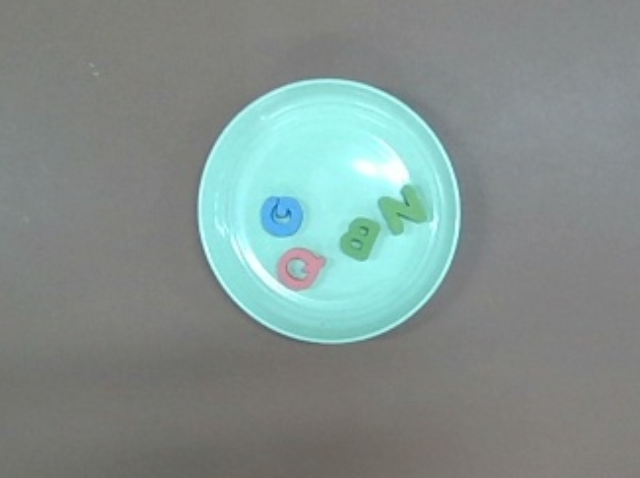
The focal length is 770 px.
the pale mint plate width across - 19.7 centimetres
the pale mint plate camera range - 59.4 centimetres
